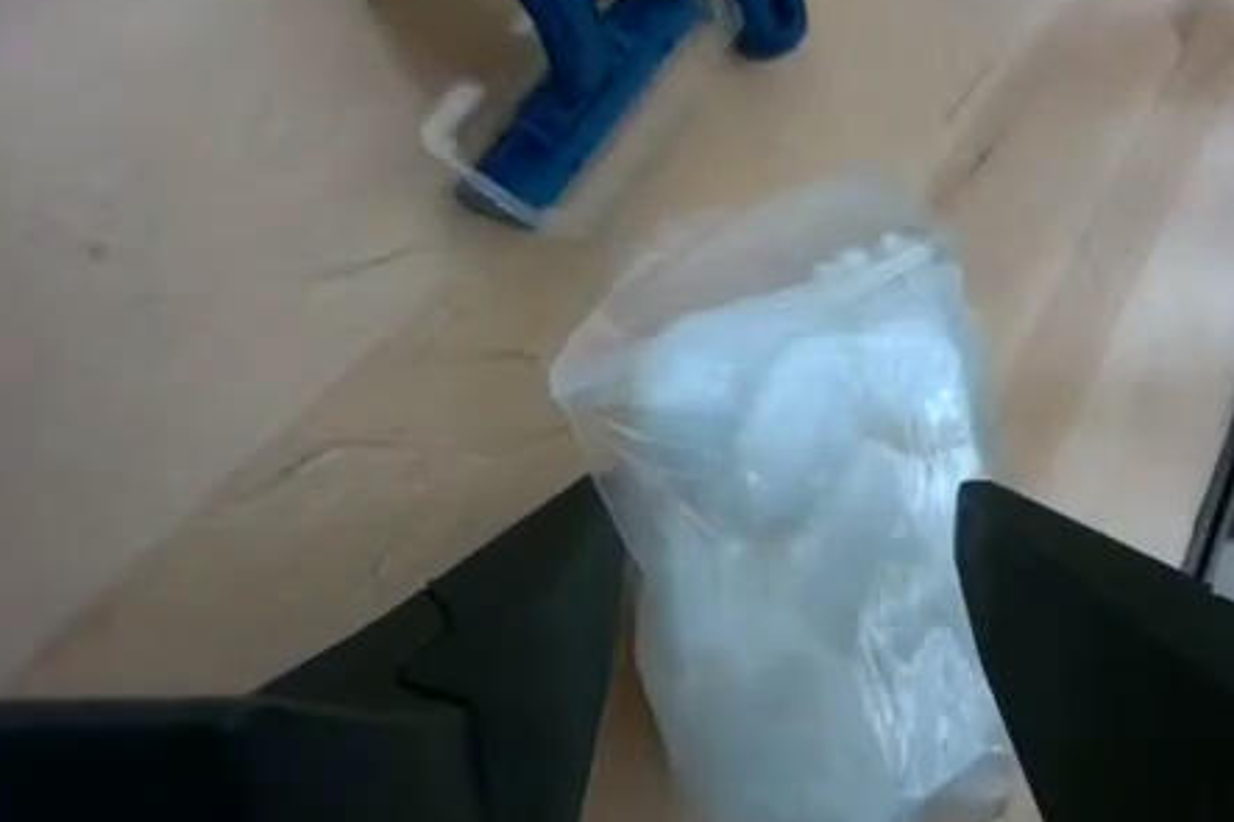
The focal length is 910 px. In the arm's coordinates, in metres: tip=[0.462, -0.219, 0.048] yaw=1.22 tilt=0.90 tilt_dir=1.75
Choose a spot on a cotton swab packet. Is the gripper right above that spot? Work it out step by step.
Cotton swab packet: pixel (814, 530)
Spot straight below the gripper: (782, 513)
Error right in the image ≈ 0.006 m
Error up in the image ≈ -0.002 m
Image right, in the arm's axes = (cos(yaw), sin(yaw)) = (cos(1.22), sin(1.22)) = (0.344, 0.939)
Image up, in the arm's axes = (-sin(yaw), cos(yaw)) = (-0.939, 0.344)
Move = error right × image right + error up × image up = 0.006 × (0.344, 0.939) + (-0.002) × (-0.939, 0.344) = (0.004, 0.005) m
Target = tip + move = (0.462, -0.219) + (0.004, 0.005) = (0.466, -0.214) m
Distance to move = √(0.004² + 0.005²) = 0.006 m
Lined up (within 0.02 m)? 0.006 < 0.02, so yes
